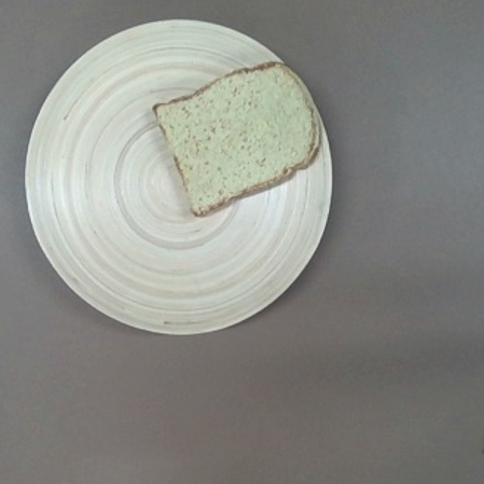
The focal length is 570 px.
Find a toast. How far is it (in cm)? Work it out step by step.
Pixel: (238, 137)
Edge pixels: (175, 162), (314, 103)
Size in pixels = √((314 − 175)² + (162 − 103)²) = 151 px
True size ≈ 14.3 cm
Distance = focal length × true size / size in pixels = 570 × 14.3 / 151 = 54.0 cm
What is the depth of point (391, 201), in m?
0.597
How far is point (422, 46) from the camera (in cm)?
57.0
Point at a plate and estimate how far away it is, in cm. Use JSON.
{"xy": [124, 223], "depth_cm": 59.8}
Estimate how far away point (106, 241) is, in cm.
59.6
